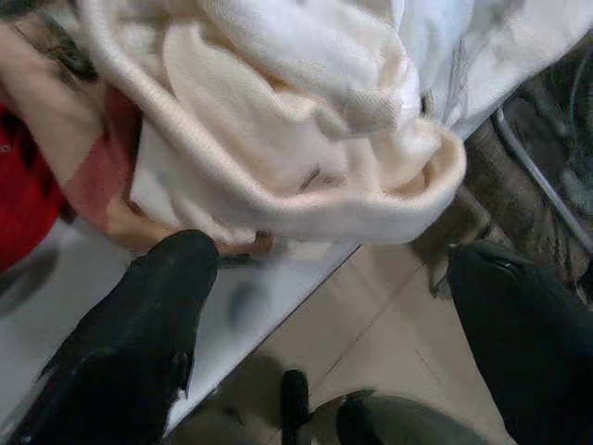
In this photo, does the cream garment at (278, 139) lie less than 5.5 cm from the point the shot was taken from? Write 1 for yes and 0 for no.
0
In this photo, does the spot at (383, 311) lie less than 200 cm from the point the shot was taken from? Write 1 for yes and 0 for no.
1
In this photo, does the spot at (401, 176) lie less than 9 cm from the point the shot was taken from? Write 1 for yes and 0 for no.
0
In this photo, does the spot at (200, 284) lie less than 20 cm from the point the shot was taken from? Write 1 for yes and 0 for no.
1
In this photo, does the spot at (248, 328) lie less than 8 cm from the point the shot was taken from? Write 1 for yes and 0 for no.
0
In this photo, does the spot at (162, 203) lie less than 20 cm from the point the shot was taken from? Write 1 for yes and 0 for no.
1
